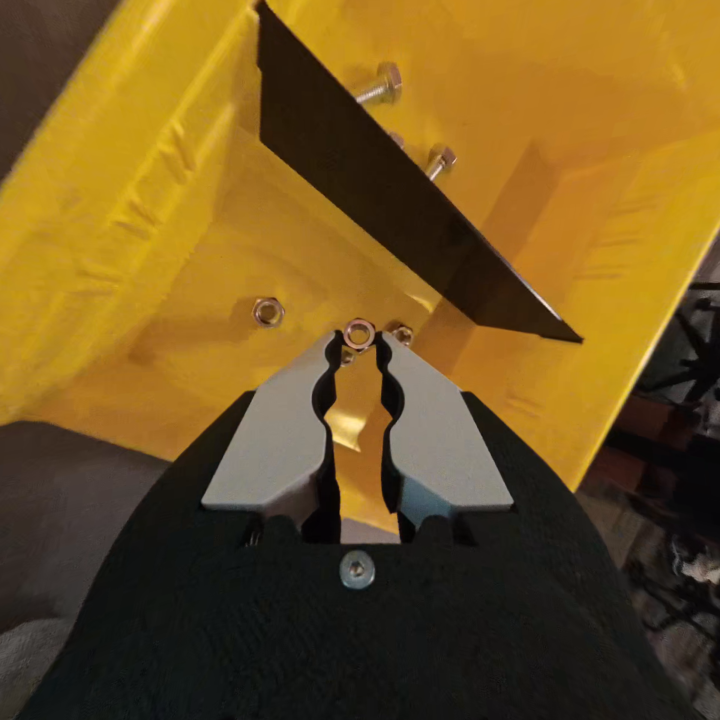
sensor-to-point (584, 384) distance: 15.6 centimeters.
sensor-to-point (628, 529) distance: 181.8 centimeters.
sensor-to-point (437, 209) distance: 12.7 centimeters.
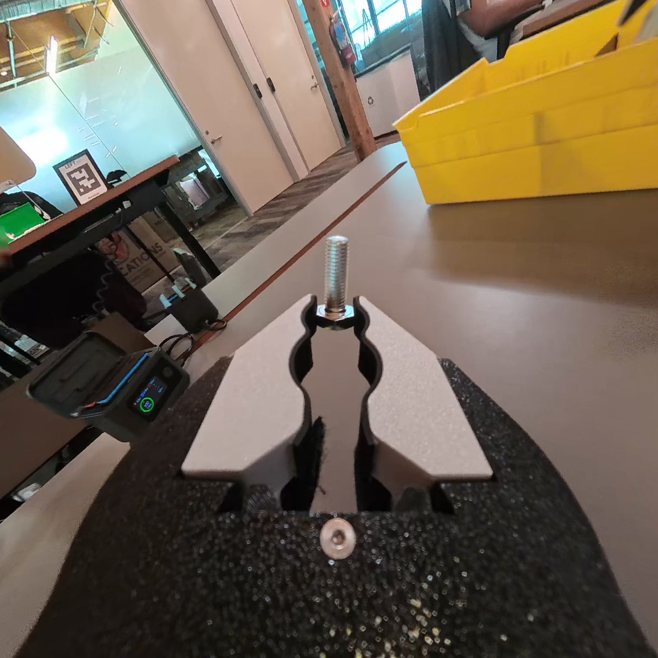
sensor-to-point (448, 155) distance: 31.8 centimeters.
sensor-to-point (648, 560) distance: 10.4 centimeters.
sensor-to-point (33, 275) distance: 118.8 centimeters.
